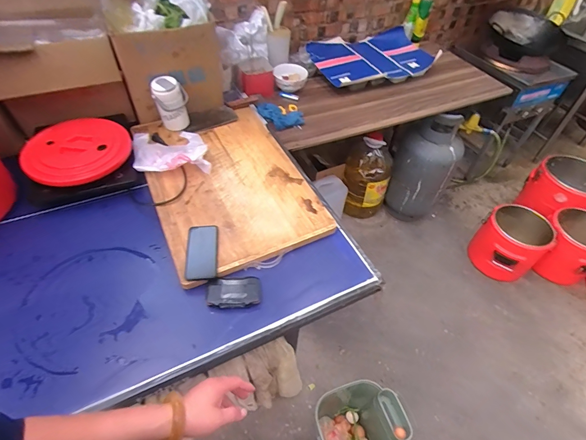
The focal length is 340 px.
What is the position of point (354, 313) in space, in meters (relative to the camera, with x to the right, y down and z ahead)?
(0.302, 0.463, 1.667)

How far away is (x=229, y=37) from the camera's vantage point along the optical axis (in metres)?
1.38

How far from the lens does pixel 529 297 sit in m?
1.72

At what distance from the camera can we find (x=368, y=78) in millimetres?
1524

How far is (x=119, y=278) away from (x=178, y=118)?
581 mm

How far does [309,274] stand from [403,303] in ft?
3.46

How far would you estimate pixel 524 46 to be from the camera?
1907 mm

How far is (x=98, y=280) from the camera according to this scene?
86.6 centimetres

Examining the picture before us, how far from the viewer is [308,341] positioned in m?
1.50

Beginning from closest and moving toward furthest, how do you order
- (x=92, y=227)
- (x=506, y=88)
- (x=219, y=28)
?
(x=92, y=227), (x=219, y=28), (x=506, y=88)

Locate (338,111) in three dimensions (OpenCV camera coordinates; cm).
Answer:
(19.4, -45.6, 142.5)

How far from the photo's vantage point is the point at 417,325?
1.63m

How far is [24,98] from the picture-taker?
1014mm

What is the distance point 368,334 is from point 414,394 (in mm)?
301

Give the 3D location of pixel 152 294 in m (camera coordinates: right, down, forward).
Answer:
(-0.343, 0.183, 0.830)

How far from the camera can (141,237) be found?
0.94m

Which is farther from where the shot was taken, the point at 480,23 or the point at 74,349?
the point at 480,23

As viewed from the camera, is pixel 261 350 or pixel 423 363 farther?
pixel 423 363

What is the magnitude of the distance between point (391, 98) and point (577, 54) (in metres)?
1.35

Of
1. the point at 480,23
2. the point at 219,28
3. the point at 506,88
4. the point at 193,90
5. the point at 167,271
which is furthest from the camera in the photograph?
the point at 480,23

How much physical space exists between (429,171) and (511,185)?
3.214ft

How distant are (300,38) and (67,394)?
1568 millimetres

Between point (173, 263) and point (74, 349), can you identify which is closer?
point (74, 349)
